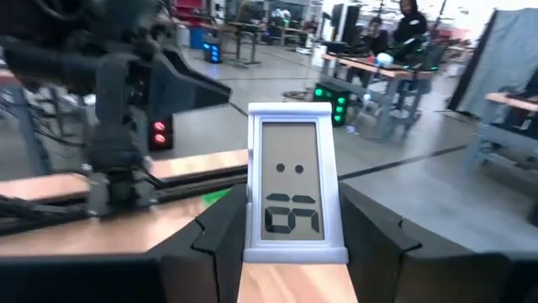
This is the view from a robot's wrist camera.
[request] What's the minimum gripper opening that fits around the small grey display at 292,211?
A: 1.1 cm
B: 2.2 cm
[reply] B
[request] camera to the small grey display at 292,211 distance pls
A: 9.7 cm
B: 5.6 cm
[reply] A
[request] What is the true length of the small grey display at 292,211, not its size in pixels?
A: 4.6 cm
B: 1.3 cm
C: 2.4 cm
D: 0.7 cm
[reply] A
